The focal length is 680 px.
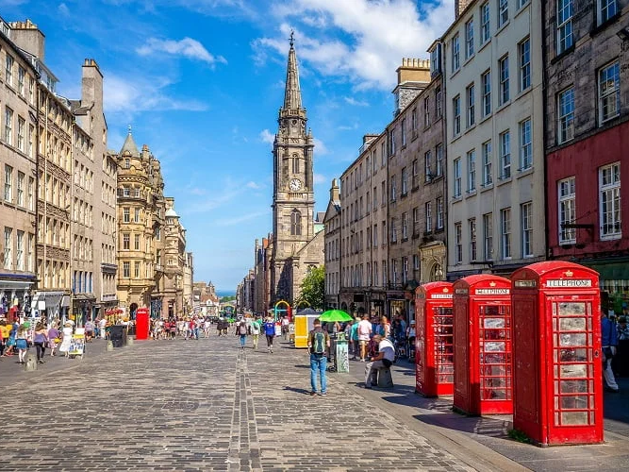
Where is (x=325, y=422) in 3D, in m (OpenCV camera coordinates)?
(0.21, 3.50, 12.77)

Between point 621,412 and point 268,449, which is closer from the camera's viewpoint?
point 268,449

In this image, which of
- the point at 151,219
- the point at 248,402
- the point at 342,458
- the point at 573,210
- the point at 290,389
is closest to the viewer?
the point at 342,458

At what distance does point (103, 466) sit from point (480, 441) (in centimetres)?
571

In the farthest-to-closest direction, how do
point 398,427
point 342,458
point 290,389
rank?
point 290,389
point 398,427
point 342,458

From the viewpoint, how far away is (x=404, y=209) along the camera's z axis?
41419 mm

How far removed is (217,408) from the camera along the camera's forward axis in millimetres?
14453

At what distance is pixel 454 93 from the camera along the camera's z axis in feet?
106

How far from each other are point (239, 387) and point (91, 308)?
4224 centimetres

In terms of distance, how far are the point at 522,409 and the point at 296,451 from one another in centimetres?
366

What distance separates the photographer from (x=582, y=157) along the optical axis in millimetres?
20768

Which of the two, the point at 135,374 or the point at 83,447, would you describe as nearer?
the point at 83,447

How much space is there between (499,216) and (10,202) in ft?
85.8

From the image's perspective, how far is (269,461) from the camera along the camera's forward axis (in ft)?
31.2

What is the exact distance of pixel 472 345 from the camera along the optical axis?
42.7ft

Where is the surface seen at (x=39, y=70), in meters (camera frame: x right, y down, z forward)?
(-19.16, -11.52, 47.38)

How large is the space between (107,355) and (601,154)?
23.5m

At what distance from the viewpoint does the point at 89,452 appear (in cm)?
1003

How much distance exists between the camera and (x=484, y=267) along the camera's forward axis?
2812 cm

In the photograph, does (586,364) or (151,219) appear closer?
(586,364)

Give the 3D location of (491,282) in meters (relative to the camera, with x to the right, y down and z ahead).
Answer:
(3.48, 0.91, 13.32)

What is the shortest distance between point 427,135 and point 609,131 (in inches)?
691

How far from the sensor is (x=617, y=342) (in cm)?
1718
